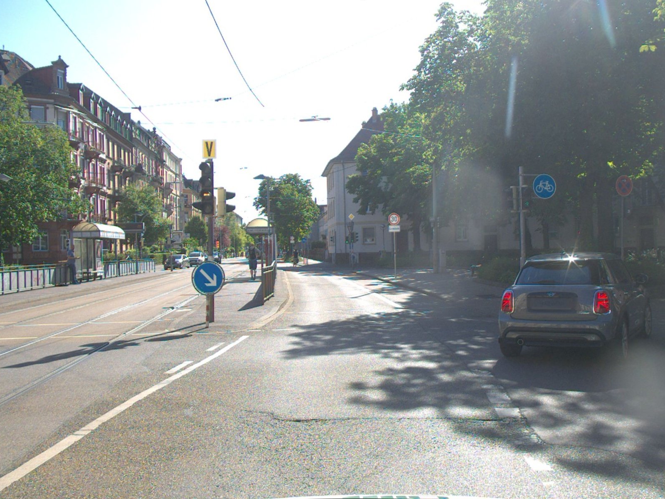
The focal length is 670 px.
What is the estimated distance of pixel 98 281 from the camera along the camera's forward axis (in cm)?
3306

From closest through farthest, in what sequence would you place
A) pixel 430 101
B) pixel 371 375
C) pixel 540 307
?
pixel 371 375, pixel 540 307, pixel 430 101

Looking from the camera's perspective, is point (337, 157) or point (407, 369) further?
point (337, 157)

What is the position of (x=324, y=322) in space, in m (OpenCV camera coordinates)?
(-0.17, 1.48, 14.42)

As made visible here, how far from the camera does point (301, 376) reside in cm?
827

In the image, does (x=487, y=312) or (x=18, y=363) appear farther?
(x=487, y=312)

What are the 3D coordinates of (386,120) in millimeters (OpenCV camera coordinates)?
(5060, -11483, 62504)

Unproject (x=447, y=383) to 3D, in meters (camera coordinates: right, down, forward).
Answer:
(1.35, 1.50, 7.83)

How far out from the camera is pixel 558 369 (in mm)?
8479

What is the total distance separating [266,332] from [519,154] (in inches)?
462

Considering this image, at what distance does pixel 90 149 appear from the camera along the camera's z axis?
72.9m

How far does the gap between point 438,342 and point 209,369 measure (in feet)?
13.0

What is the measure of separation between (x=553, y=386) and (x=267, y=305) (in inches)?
454

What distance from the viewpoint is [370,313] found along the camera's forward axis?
16845 mm

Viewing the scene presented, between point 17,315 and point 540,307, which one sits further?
point 17,315

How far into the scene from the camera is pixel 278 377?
325 inches

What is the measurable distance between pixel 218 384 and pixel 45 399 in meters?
1.80

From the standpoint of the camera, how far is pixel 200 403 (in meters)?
6.86

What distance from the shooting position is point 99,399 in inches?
275

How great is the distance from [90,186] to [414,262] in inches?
1643

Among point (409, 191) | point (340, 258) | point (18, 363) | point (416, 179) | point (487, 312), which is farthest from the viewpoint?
point (340, 258)

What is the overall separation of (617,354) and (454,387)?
2.52 m

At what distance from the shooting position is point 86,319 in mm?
15906
